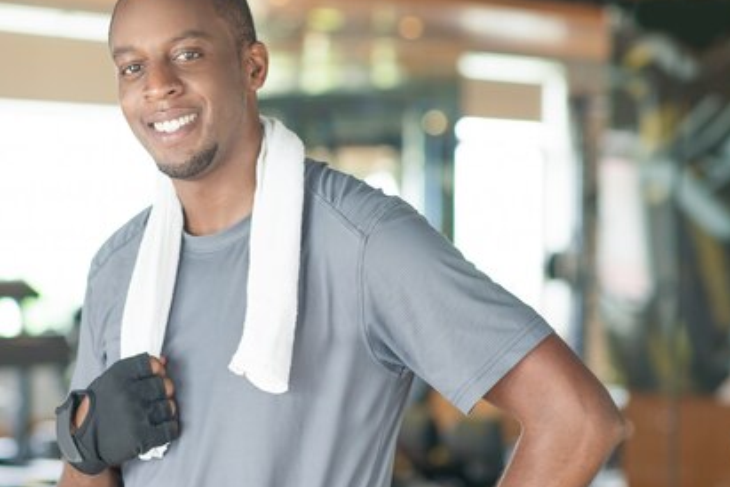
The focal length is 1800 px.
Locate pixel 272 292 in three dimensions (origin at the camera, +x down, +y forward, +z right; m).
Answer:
(0.05, 1.83, -0.09)

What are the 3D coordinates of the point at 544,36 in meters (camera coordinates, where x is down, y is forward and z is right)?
(-1.02, 8.92, 0.89)

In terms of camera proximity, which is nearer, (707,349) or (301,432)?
(301,432)

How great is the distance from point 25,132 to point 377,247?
7368mm

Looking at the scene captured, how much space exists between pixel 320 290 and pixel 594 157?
18.0ft

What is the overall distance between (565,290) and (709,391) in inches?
49.9

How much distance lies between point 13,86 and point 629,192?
3.56 meters

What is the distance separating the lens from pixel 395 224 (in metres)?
1.84

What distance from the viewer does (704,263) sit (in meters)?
6.40

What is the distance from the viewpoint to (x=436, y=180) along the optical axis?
891cm

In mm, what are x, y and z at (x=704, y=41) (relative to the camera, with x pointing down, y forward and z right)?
(-715, 6408, 1203)

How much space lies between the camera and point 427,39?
31.3ft

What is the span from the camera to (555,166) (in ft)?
26.8

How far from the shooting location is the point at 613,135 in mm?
6615

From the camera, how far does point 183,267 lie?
194cm

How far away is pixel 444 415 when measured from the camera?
743 centimetres

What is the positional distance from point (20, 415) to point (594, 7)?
3495mm

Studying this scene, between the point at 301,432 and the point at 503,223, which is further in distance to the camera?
the point at 503,223

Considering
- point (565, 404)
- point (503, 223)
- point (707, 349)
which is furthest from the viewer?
point (503, 223)

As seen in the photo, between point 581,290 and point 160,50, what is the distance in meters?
5.51

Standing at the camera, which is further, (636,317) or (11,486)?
(11,486)

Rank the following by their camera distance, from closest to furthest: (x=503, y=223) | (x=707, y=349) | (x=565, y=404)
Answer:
(x=565, y=404)
(x=707, y=349)
(x=503, y=223)

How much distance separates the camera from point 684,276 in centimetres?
645
